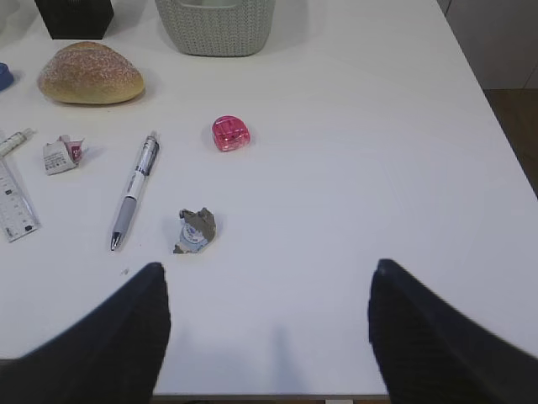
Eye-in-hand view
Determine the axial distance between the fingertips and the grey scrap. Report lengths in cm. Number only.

21.8

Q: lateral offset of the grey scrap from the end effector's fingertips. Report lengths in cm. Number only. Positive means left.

5.8

